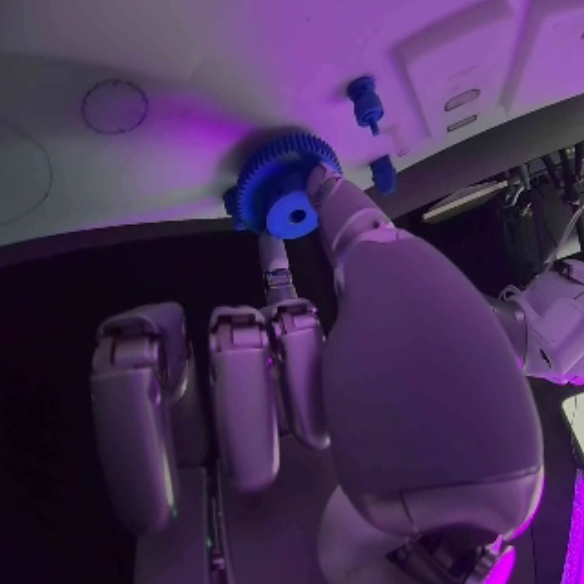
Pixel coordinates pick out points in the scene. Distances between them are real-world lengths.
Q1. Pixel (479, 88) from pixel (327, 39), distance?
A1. 0.097m

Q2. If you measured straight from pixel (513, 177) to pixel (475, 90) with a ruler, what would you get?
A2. 1.412m

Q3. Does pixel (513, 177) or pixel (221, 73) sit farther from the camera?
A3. pixel (513, 177)

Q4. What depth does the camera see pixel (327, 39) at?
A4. 0.068m

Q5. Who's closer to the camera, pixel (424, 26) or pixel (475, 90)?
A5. pixel (424, 26)

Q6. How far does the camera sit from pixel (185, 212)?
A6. 0.164m

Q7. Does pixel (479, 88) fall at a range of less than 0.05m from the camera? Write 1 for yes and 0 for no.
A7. 0

